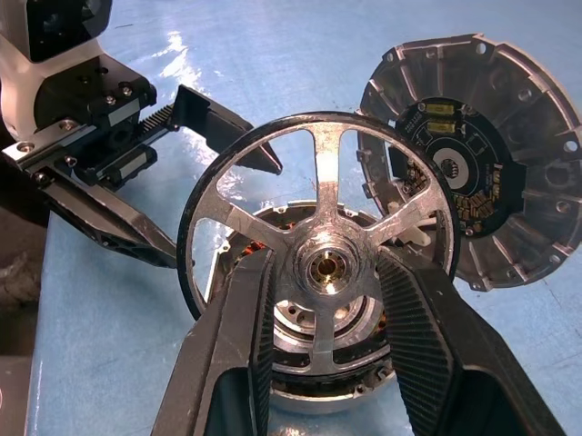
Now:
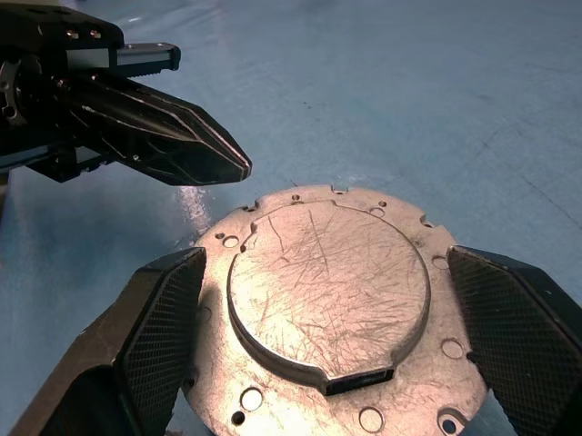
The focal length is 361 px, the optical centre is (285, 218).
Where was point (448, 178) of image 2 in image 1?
hidden
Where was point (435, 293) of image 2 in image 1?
hidden
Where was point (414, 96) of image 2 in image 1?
hidden
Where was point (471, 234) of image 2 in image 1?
hidden
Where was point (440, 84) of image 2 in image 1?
hidden
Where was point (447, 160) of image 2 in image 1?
hidden
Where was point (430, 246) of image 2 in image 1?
hidden
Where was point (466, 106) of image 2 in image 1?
hidden
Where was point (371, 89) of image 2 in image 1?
hidden
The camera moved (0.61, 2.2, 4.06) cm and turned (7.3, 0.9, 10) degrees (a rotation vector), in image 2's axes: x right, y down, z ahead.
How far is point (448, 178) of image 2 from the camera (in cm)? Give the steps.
Match in image 1: hidden, so can't triangulate
Depth by eye: about 18.8 cm
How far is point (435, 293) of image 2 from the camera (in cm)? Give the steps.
Match in image 1: hidden, so can't triangulate
Depth by eye: about 9.5 cm
